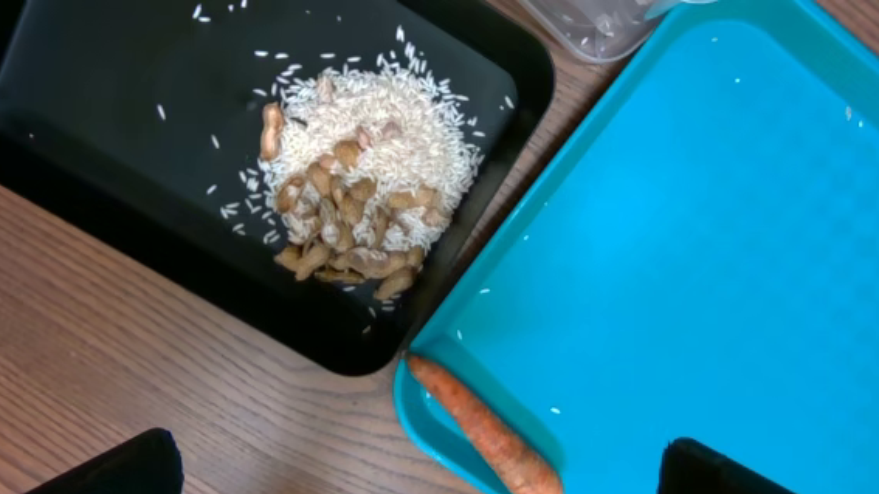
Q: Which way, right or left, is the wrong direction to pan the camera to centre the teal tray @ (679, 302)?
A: Left.
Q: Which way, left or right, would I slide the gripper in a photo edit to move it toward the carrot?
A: Right.
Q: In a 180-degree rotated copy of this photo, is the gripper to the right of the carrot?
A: Yes.
